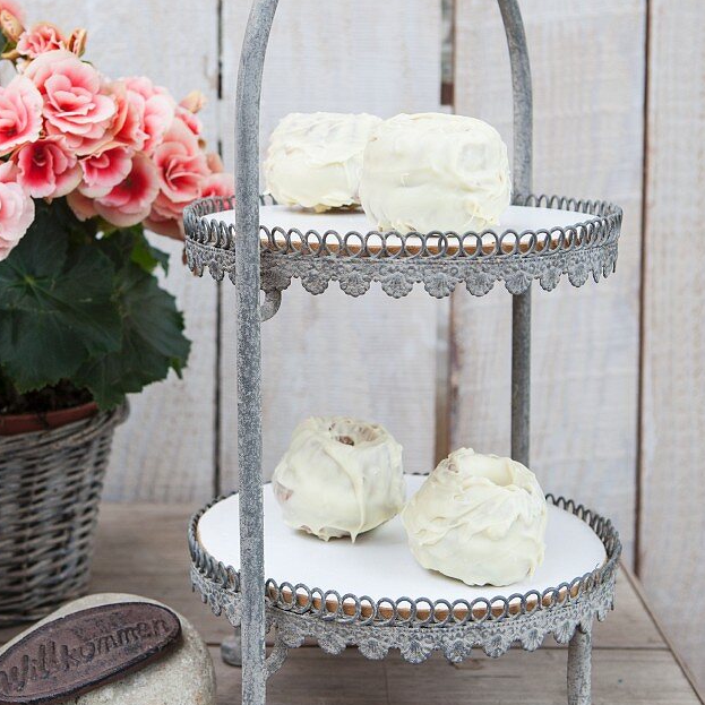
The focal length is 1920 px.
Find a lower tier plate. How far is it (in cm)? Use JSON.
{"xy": [406, 589], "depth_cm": 88.8}
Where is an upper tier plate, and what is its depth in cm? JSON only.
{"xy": [411, 256], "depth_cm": 83.5}
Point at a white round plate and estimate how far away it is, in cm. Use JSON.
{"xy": [388, 555], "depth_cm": 93.6}
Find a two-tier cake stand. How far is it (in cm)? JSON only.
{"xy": [402, 264], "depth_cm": 83.5}
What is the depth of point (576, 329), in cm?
123.0
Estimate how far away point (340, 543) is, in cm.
95.1
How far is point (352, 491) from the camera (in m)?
0.937
